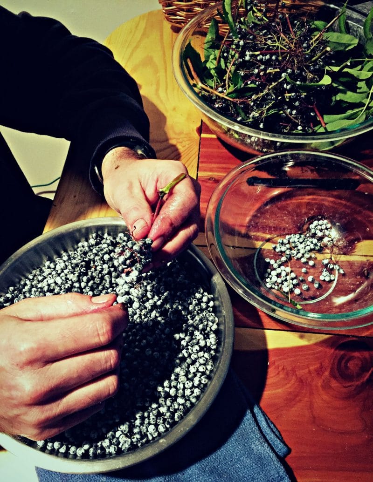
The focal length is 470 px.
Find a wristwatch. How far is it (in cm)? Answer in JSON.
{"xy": [124, 144], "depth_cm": 56.1}
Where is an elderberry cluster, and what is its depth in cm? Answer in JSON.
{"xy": [303, 259], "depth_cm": 52.8}
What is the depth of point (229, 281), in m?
0.47
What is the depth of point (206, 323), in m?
0.47
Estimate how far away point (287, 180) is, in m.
0.58
